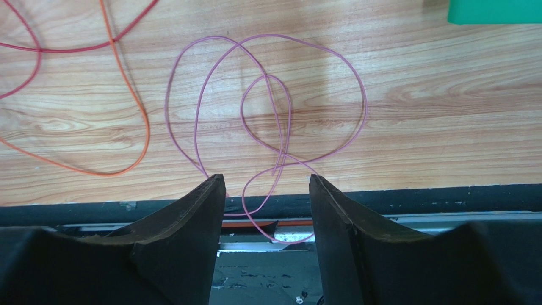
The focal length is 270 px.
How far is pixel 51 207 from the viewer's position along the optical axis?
0.260 meters

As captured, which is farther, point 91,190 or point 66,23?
point 91,190

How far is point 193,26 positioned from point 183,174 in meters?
0.113

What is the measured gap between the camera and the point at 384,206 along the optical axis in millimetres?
223

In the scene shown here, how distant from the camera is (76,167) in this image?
0.232 meters

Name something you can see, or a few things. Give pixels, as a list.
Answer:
- pink cable [282, 152]

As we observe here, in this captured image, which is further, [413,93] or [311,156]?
[311,156]

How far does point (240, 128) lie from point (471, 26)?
0.158 meters

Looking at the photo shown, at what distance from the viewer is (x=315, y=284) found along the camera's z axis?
255mm

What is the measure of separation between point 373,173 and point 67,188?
263 mm

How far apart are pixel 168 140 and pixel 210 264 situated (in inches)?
4.96

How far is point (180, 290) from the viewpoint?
7.8 cm

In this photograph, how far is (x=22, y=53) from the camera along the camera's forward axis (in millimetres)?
194

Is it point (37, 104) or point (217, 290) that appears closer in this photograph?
point (37, 104)

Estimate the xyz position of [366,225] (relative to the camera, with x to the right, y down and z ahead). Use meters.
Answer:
(0.029, 0.022, 0.079)

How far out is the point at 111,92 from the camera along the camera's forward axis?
20.0 centimetres

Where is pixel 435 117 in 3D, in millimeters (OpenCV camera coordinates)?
(115, -23, 185)

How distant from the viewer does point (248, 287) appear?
0.266 metres
